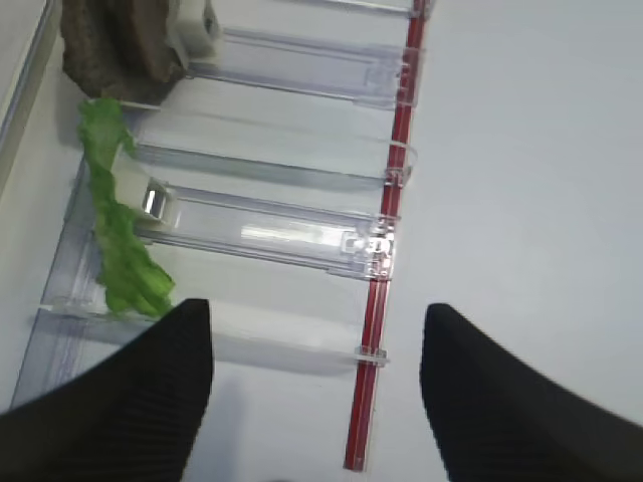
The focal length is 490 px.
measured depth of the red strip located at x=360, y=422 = 265 mm
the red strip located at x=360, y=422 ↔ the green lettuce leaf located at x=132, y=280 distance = 140 mm
